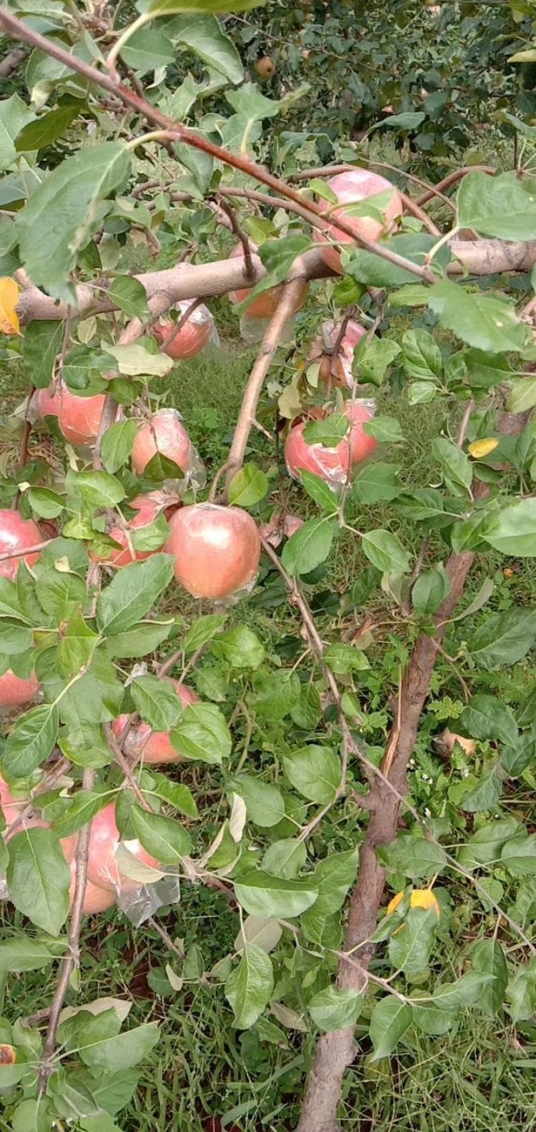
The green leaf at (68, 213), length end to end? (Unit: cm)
Probably 8.8 centimeters.
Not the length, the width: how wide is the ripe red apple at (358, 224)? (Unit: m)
Somewhere near 0.087 meters.
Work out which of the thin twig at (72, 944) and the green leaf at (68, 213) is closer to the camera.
Looks like the green leaf.
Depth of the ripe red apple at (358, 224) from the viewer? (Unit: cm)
The depth is 103.3 centimeters.
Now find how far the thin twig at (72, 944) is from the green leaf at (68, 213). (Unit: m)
About 0.570 meters, straight-line.
